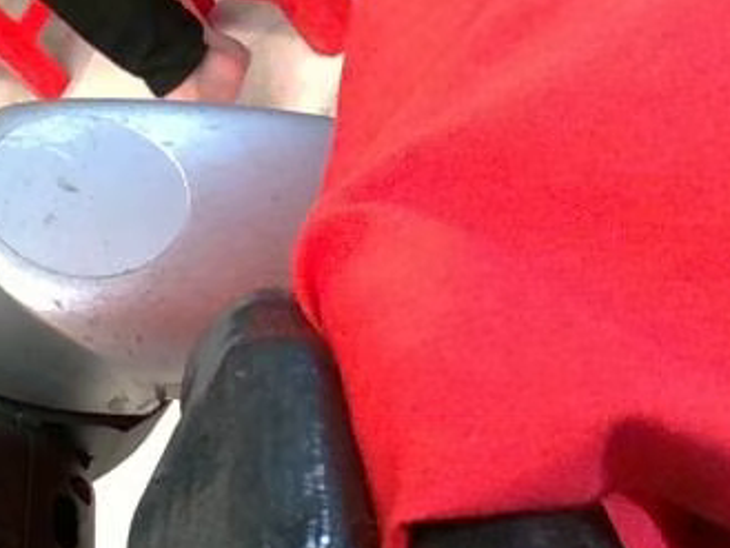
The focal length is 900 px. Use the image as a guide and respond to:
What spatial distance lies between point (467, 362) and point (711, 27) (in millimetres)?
36

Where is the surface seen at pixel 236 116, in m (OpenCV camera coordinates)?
(-0.037, -0.044, 0.254)

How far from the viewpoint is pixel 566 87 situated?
7.8 centimetres

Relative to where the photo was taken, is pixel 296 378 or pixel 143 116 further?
pixel 143 116

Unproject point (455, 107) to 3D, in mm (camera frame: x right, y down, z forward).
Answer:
(8, -15, 83)

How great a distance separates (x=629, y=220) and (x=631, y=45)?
0.053 feet

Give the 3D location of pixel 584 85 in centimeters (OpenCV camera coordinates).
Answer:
(1.7, -1.5, 7.8)

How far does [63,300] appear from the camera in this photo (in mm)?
212

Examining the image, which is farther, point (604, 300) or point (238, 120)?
point (238, 120)

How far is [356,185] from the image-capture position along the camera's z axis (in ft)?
0.256

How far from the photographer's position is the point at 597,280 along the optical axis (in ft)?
0.229

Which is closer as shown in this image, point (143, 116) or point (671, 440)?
point (671, 440)

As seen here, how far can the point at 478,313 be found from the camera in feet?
0.210

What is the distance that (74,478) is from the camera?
0.594 feet

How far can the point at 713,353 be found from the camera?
0.067 meters

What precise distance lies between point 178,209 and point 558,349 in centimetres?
18.0

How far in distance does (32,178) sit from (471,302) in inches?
7.18

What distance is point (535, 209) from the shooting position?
0.074 metres

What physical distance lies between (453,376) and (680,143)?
27 mm

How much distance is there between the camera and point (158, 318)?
8.77 inches
